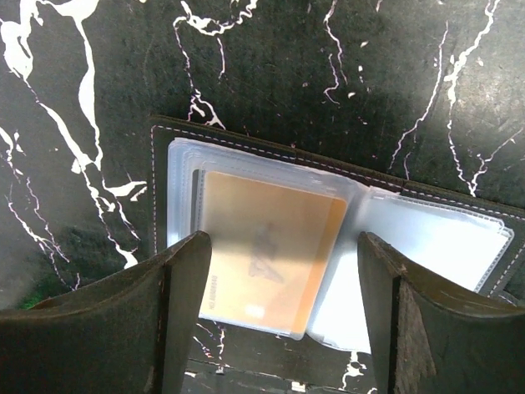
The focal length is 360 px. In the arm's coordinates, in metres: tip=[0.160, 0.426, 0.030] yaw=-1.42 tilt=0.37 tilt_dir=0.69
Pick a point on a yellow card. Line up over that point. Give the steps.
Yellow card: at (271, 223)
Where the gripper would land: (283, 234)
Offset right in the image ≈ -0.004 m
Offset up in the image ≈ 0.006 m
Image right, in the arm's axes = (cos(yaw), sin(yaw)) = (cos(-1.42), sin(-1.42)) = (0.150, -0.989)
Image up, in the arm's axes = (-sin(yaw), cos(yaw)) = (0.989, 0.150)
Move = offset right * image right + offset up * image up = -0.004 * (0.150, -0.989) + 0.006 * (0.989, 0.150) = (0.005, 0.005) m
Goal = tip + move = (0.160, 0.426) + (0.005, 0.005) = (0.165, 0.431) m
Length of the move = sqrt(0.005^2 + 0.005^2) = 0.007 m
Lined up to begin with (within 0.02 m)? 0.007 < 0.02, so yes
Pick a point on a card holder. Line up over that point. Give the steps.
Card holder: at (234, 181)
Where the gripper would land: (283, 234)
Offset right in the image ≈ -0.019 m
Offset up in the image ≈ 0.023 m
Image right, in the arm's axes = (cos(yaw), sin(yaw)) = (cos(-1.42), sin(-1.42)) = (0.150, -0.989)
Image up, in the arm's axes = (-sin(yaw), cos(yaw)) = (0.989, 0.150)
Move = offset right * image right + offset up * image up = -0.019 * (0.150, -0.989) + 0.023 * (0.989, 0.150) = (0.020, 0.022) m
Goal = tip + move = (0.160, 0.426) + (0.020, 0.022) = (0.180, 0.448) m
Length of the move = sqrt(0.020^2 + 0.022^2) = 0.030 m
Lined up to begin with (within 0.02 m)? 0.030 >= 0.02, so no
